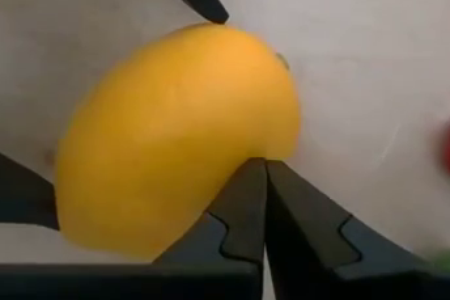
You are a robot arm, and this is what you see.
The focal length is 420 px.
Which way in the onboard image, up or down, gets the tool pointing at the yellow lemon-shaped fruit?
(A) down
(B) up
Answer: B
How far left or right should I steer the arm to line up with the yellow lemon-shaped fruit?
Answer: left: 2.0 centimeters
